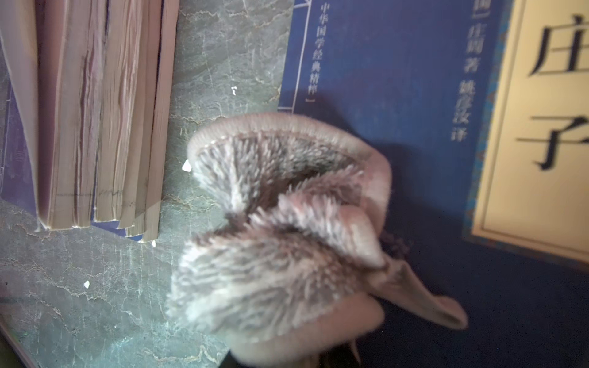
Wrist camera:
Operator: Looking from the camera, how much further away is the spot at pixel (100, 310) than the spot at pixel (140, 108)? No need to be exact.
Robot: 5 centimeters
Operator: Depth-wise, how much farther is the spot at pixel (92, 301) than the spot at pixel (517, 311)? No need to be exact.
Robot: 12 centimeters
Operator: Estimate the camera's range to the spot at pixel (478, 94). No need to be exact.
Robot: 7 centimeters
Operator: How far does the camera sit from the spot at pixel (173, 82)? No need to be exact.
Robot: 16 centimeters
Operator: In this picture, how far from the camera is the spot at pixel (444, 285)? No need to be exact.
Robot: 8 centimeters
